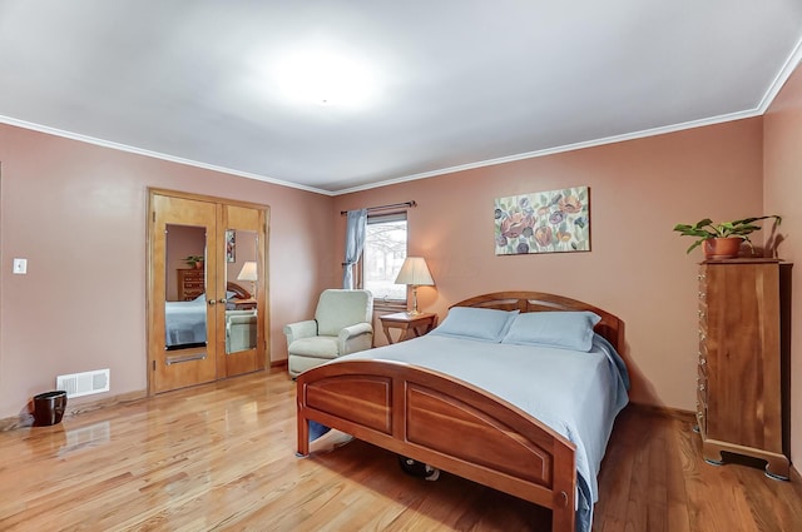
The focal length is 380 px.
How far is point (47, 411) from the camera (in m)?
3.027
